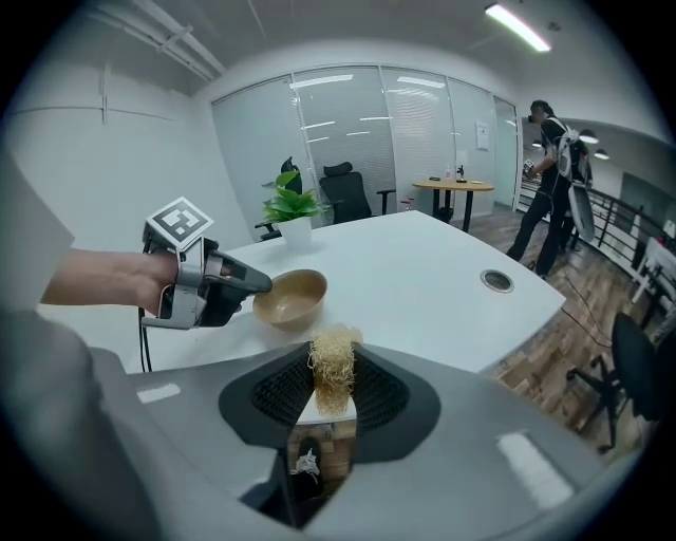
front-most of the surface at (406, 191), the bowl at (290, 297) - The bowl at (290, 297)
